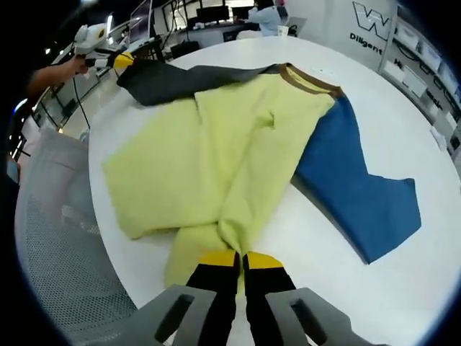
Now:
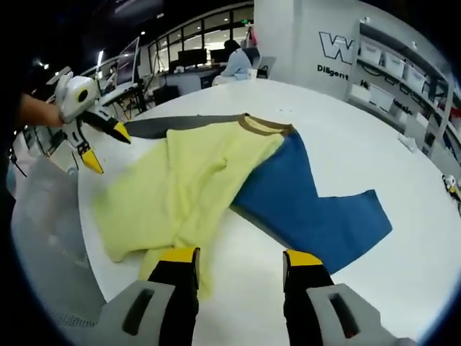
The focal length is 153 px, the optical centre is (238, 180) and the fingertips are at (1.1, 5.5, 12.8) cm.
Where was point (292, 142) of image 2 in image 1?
[342, 107]
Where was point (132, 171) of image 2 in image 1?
[153, 126]
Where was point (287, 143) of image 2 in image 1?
[336, 107]
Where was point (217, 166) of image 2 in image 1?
[264, 120]
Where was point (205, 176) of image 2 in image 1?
[248, 133]
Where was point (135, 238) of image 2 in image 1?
[161, 212]
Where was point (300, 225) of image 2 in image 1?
[350, 202]
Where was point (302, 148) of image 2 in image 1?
[352, 116]
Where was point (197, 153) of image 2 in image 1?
[234, 106]
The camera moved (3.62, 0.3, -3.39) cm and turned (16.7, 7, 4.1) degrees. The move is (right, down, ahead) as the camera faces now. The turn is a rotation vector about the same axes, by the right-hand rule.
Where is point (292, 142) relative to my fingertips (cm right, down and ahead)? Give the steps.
In image 1: (342, 107)
Lens distortion: too large to triangulate
Estimated depth ≈ 29.2 cm
Right of the camera ≈ 11.0 cm
Down from the camera ≈ -7.8 cm
From the fingertips = (right, down, depth) - fingertips = (11.0, -7.8, 29.2) - (1.1, 5.5, 12.8) = (9.9, -13.3, 16.4) cm
Between the fingers? no
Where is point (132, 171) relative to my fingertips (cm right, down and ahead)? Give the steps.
In image 1: (153, 126)
Lens distortion: too large to triangulate
Estimated depth ≈ 24.7 cm
Right of the camera ≈ -21.0 cm
Down from the camera ≈ -1.8 cm
From the fingertips = (right, down, depth) - fingertips = (-21.0, -1.8, 24.7) - (1.1, 5.5, 12.8) = (-22.1, -7.3, 11.9) cm
Between the fingers? no
